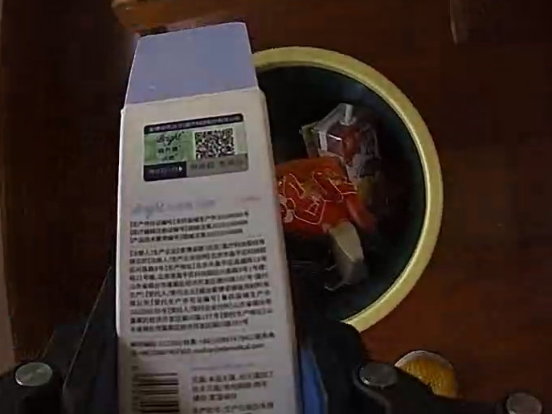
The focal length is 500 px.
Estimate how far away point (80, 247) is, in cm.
75.5
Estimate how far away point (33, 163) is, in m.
0.77
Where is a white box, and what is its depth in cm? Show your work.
Position in the image: (202, 238)
Endpoints: (116, 254), (284, 246)
Apparent span = sqrt((284 - 116)^2 + (254 - 246)^2) = 168 px
Actual span: about 3.6 cm
Depth = focal length * actual span / apparent span = 500 * 3.6 / 168 = 10.7 cm
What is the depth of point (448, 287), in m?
0.54
